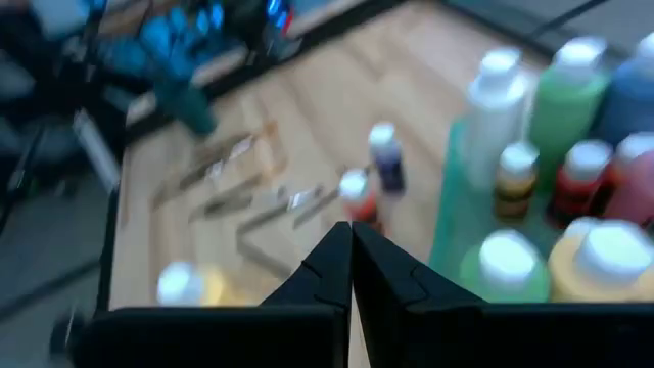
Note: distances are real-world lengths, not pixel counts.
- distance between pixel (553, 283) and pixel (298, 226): 0.301 meters
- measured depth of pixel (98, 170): 0.636 meters
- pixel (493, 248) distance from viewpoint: 0.183 meters
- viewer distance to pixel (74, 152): 0.743 meters
